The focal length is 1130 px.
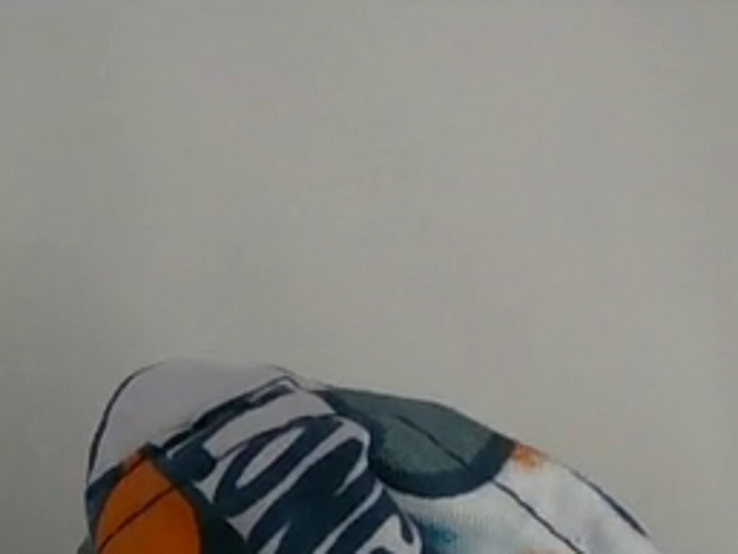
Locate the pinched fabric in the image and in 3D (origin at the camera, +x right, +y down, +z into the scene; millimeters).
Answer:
(340, 552), at (-3, 29, 118)

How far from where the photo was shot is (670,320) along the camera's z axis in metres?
0.39

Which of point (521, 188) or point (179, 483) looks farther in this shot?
point (521, 188)

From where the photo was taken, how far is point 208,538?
11.5 centimetres

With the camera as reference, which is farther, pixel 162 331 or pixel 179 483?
pixel 162 331

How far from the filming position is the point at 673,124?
1.387 feet

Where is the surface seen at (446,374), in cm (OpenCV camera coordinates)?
(2.3, 3.0, 36.0)

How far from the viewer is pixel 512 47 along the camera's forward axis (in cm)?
41.7

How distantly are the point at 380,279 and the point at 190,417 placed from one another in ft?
0.79

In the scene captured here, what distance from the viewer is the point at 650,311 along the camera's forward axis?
0.39 metres

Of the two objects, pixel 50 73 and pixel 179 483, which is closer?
pixel 179 483

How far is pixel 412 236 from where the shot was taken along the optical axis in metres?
0.38

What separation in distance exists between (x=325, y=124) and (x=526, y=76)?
7.5cm

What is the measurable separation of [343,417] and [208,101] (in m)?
0.27

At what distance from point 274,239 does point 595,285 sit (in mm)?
106

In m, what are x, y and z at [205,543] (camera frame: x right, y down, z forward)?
(-0.017, 0.028, 0.115)

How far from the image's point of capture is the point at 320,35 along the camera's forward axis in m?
0.40

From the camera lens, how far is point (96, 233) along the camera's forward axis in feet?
1.14
